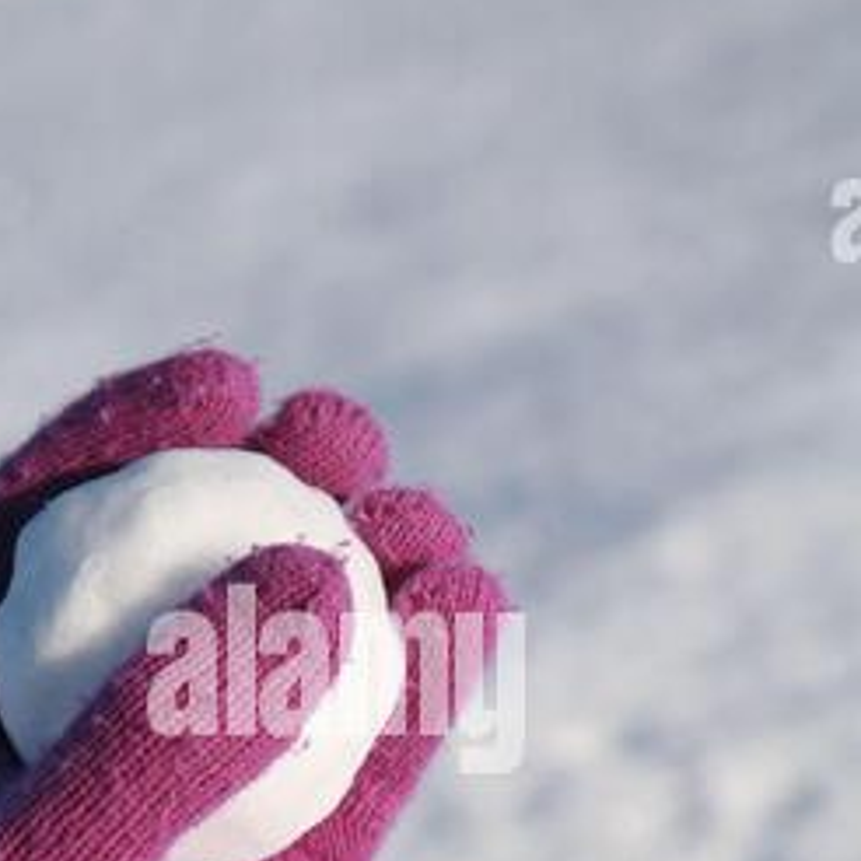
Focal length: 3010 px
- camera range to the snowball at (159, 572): 566 millimeters
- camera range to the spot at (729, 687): 819 millimeters
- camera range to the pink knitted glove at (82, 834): 548 millimeters
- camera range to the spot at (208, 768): 548 millimeters
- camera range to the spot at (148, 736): 545 millimeters
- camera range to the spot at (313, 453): 632 millimeters
